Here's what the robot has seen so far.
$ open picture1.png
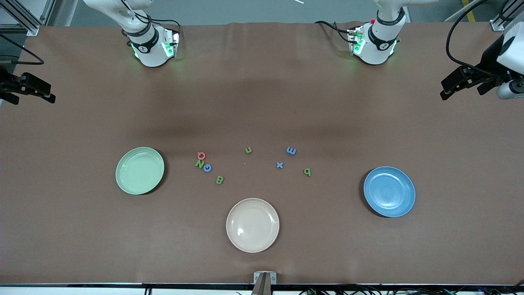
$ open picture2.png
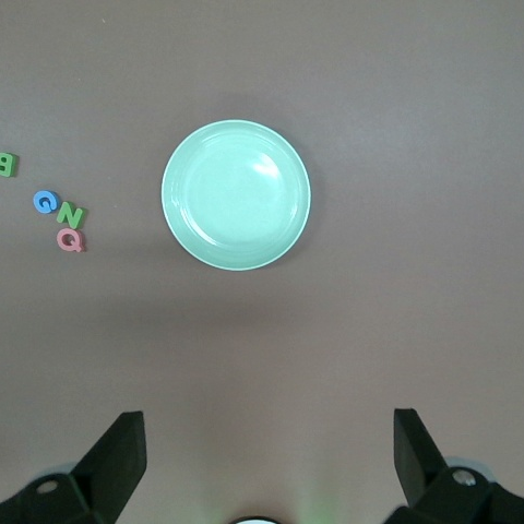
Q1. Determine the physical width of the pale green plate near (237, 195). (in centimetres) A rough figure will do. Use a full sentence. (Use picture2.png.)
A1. The physical width of the pale green plate near (237, 195) comes out to 20 cm.

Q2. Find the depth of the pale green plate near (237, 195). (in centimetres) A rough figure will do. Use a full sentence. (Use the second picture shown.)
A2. The camera is separated from the pale green plate near (237, 195) by 58 cm.

